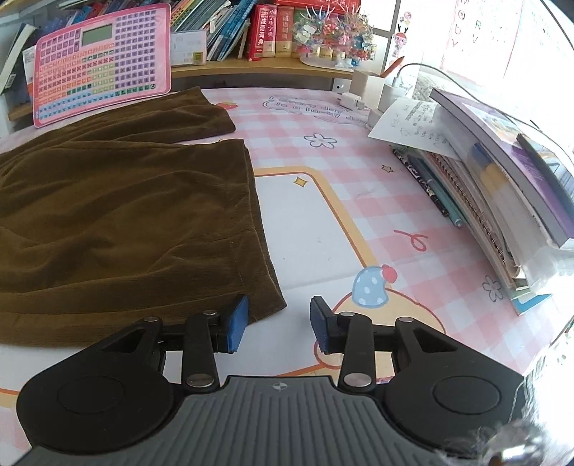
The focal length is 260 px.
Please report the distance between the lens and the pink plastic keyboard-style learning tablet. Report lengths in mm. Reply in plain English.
The depth is 350 mm.

